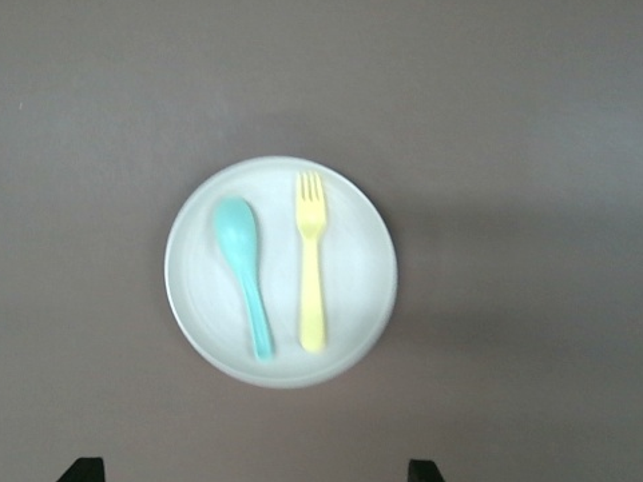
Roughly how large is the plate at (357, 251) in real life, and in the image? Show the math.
True size ≈ 20.3 cm
Opposite edges: (228, 169), (332, 377)
Size in the image = √((332 - 228)² + (377 - 169)²) = 233 px
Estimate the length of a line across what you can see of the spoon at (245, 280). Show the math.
True size ≈ 14.6 cm
Opposite edges: (229, 197), (262, 360)
Size in the image = √((262 - 229)² + (360 - 197)²) = 166 px
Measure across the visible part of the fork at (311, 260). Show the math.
True size ≈ 15.7 cm
Opposite edges: (311, 172), (311, 351)
Size in the image = 351 - 172 = 179 px
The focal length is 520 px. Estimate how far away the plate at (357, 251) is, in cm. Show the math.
Distance from the camera = focal length × true size / size in the image = 520 × 20.3 / 233 = 45.3 cm
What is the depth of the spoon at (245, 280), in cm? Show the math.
Distance from the camera = focal length × true size / size in the image = 520 × 14.6 / 166 = 45.7 cm
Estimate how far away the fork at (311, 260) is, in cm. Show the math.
Distance from the camera = focal length × true size / size in the image = 520 × 15.7 / 179 = 45.6 cm
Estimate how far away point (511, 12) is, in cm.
41.2
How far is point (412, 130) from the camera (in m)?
0.434
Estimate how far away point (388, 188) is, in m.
0.445
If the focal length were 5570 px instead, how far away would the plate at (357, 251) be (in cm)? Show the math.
Distance from the camera = focal length × true size / size in the image = 5570 × 20.3 / 233 = 485.3 cm
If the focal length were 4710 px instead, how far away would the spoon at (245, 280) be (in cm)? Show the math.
Distance from the camera = focal length × true size / size in the image = 4710 × 14.6 / 166 = 414.3 cm
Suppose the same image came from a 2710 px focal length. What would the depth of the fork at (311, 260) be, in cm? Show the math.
Distance from the camera = focal length × true size / size in the image = 2710 × 15.7 / 179 = 237.7 cm
